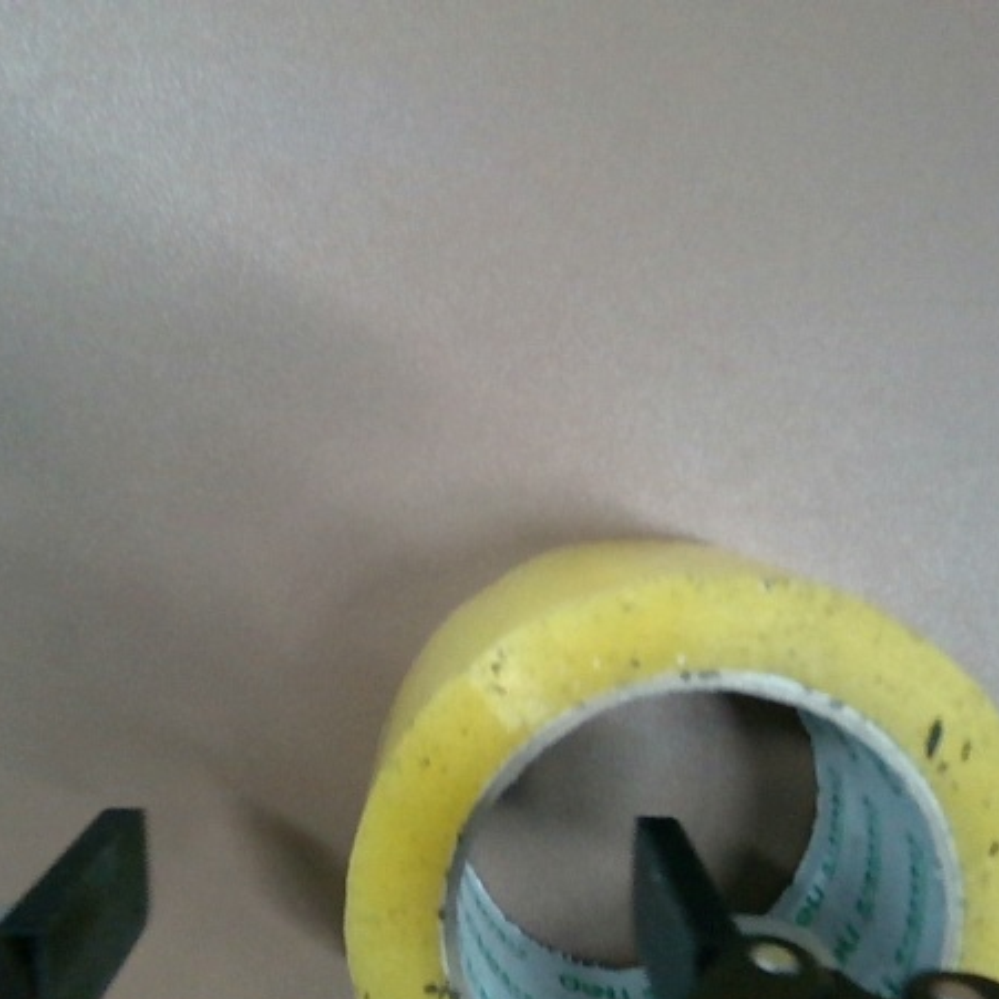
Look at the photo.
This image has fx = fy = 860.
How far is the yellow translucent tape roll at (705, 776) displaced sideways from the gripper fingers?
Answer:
63 millimetres to the right to line up with the yellow translucent tape roll at (705, 776).
